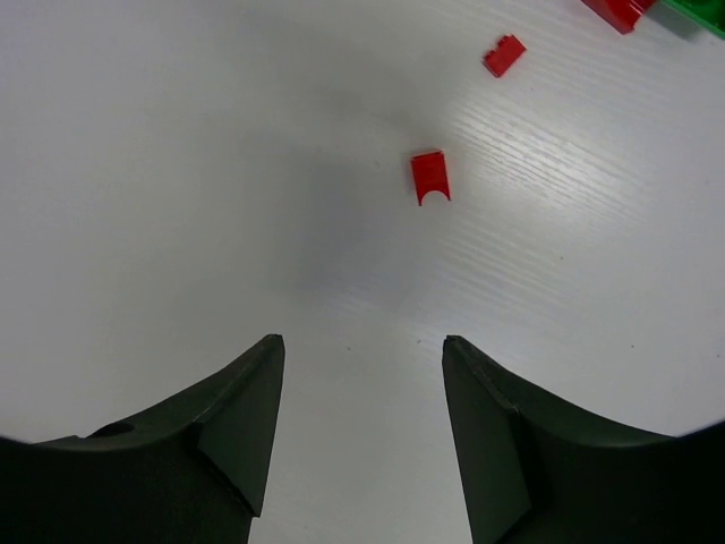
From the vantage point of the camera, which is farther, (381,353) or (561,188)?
(381,353)

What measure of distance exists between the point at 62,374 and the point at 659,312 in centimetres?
37.0

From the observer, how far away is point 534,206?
0.735 ft

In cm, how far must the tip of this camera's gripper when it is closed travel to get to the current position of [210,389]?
6.2

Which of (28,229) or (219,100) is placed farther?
(28,229)

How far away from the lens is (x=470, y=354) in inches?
4.67

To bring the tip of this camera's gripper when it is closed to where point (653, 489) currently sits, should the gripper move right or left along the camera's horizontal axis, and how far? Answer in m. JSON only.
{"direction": "right", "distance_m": 0.031}

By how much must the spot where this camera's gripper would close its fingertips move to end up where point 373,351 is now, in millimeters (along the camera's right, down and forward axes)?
(4, 22, 115)

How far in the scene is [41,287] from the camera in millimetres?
275

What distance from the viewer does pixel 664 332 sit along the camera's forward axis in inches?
9.44

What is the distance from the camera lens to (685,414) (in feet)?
0.84

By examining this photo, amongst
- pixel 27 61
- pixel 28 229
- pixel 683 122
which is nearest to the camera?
pixel 683 122

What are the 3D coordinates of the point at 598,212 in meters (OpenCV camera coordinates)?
(0.114, -0.033, 0.222)

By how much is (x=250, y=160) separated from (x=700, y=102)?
0.706 ft

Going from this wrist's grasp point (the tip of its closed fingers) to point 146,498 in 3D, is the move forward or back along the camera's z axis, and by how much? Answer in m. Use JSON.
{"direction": "back", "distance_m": 0.093}

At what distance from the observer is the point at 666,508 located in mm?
43

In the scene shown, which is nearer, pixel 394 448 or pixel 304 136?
pixel 304 136

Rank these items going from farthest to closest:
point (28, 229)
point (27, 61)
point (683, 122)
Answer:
point (28, 229) > point (27, 61) > point (683, 122)

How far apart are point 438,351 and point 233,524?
184 mm

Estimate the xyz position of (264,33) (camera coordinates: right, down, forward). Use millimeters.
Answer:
(-50, -116, 210)

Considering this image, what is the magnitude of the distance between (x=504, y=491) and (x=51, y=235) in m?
0.29

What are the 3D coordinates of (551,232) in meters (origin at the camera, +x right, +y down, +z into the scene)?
(0.092, -0.023, 0.228)

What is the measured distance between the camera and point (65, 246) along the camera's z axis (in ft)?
0.86

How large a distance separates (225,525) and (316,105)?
0.619 ft

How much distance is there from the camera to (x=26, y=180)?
0.25 metres

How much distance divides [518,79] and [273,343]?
0.16m

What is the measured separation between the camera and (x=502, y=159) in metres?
0.22
